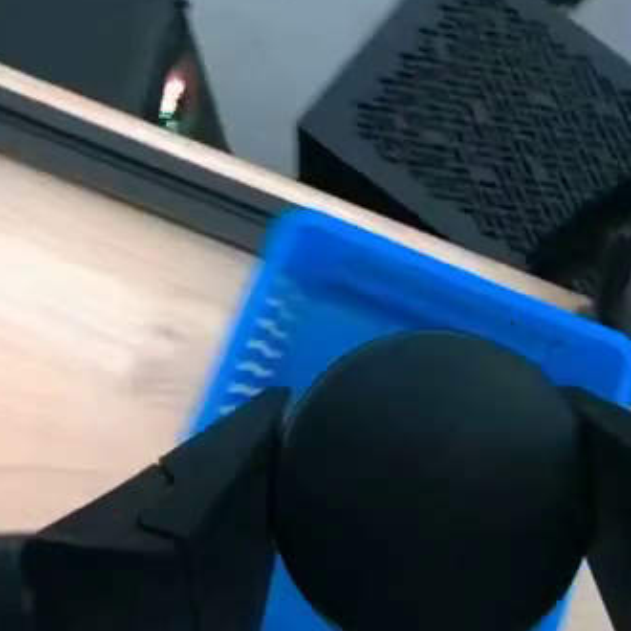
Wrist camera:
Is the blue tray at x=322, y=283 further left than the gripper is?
yes
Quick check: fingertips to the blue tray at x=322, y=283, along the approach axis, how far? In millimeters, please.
114 mm
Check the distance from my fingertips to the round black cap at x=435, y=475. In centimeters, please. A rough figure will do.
2 cm
